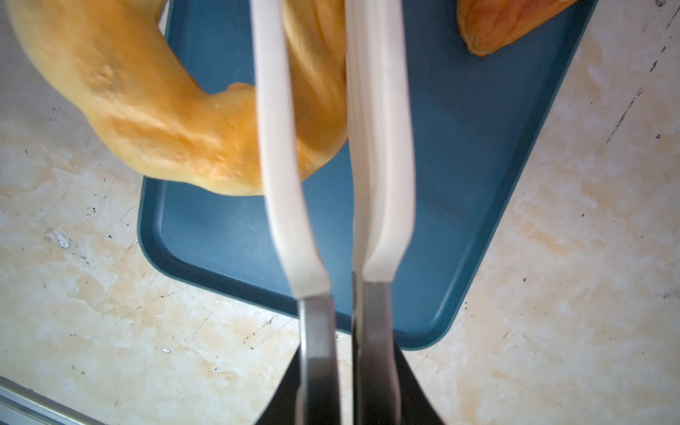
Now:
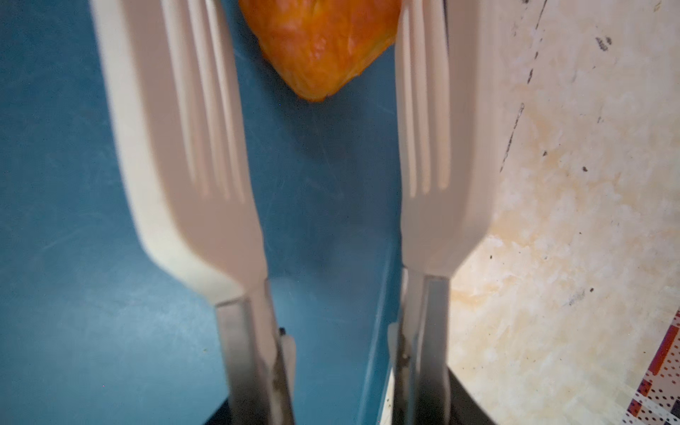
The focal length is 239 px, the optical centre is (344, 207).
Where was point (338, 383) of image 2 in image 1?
[436, 264]
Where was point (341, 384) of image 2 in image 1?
[439, 266]
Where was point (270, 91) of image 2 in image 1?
[450, 48]
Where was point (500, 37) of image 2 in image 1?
[628, 31]
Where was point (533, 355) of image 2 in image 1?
[610, 331]
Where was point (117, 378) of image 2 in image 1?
[323, 197]
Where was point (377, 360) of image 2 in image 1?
[469, 258]
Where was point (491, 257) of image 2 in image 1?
[583, 215]
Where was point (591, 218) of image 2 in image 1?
out of view
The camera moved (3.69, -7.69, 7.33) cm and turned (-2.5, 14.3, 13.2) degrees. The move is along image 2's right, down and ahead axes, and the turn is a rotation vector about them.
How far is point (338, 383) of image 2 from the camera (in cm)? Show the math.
In image 1: (436, 264)
Lens distortion: small, but non-square pixels can throw off triangulation
Depth by eye ≈ 14.4 cm
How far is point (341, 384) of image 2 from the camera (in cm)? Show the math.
In image 1: (439, 266)
Lens distortion: small, but non-square pixels can throw off triangulation
Depth by eye ≈ 14.6 cm
